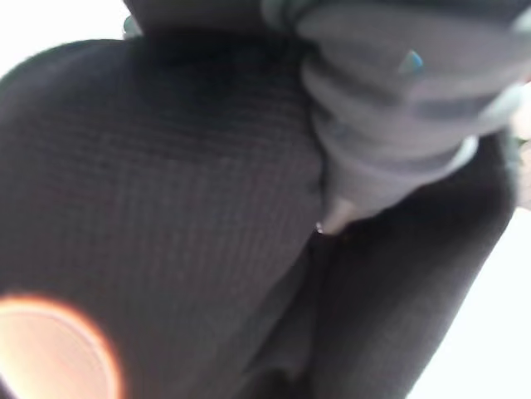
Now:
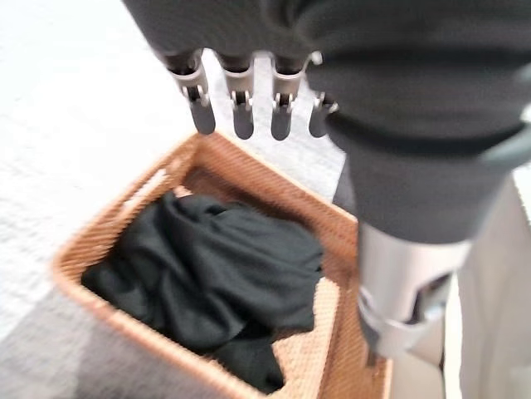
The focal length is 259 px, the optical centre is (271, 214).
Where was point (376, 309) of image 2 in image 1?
moved
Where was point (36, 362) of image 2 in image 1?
out of view
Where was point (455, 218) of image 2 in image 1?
moved
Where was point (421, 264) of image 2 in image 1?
moved
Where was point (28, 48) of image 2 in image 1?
out of view
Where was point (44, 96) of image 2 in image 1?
out of view
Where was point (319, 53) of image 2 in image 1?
moved
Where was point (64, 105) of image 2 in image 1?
out of view
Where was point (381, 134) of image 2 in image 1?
on the gripper
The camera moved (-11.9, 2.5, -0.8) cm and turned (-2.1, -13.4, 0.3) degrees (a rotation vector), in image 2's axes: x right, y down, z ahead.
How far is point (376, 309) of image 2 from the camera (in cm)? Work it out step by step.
In image 1: it moved, so can't triangulate
Estimated depth ≈ 9.2 cm
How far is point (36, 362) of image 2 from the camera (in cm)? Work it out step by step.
In image 1: out of view, so can't triangulate
Estimated depth ≈ 23.4 cm
